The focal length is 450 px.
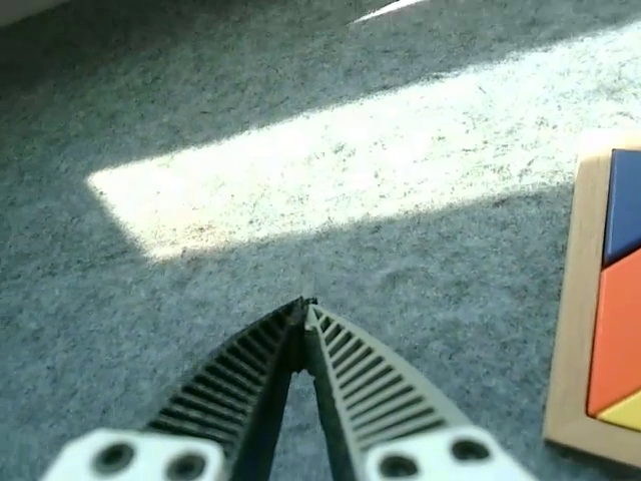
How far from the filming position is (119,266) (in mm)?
231

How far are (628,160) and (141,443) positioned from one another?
7.29 inches

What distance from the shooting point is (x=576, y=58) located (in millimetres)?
210

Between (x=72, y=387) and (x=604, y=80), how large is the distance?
27.2 cm

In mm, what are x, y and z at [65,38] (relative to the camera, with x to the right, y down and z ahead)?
(-210, -167, 374)

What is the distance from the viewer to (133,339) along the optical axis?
205 mm

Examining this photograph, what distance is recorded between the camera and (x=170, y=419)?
86mm

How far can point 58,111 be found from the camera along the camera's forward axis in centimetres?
32.2

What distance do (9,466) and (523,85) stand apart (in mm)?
284

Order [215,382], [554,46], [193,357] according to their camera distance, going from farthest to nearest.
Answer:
[554,46] > [193,357] > [215,382]

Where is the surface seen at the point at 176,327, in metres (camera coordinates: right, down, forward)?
(-0.063, 0.038, 0.200)

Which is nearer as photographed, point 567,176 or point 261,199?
point 567,176

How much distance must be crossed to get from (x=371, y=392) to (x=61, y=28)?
42.9 centimetres

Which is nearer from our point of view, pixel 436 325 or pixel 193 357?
pixel 436 325

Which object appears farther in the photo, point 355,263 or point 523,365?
point 355,263

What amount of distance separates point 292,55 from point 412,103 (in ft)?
0.291

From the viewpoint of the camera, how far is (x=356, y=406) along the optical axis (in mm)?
88

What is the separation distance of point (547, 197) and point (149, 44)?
0.288 metres

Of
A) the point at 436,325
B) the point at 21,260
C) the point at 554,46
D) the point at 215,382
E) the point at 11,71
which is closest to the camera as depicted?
the point at 215,382

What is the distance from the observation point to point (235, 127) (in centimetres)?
25.6

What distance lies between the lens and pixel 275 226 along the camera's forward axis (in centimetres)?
21.3

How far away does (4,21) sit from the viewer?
41.9 centimetres

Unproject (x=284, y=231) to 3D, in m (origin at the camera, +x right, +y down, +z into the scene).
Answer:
(-0.016, -0.004, 0.210)
